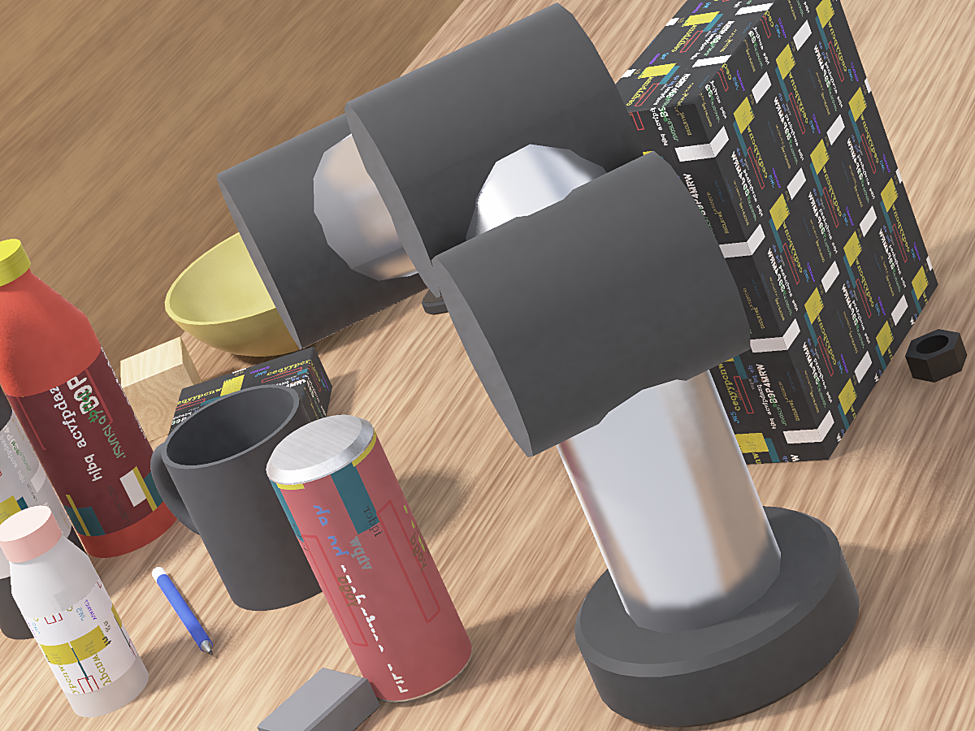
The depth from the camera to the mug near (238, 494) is 1.47 metres.
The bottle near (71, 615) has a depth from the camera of 1.45 metres.
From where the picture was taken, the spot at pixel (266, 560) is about 1.49 metres away.
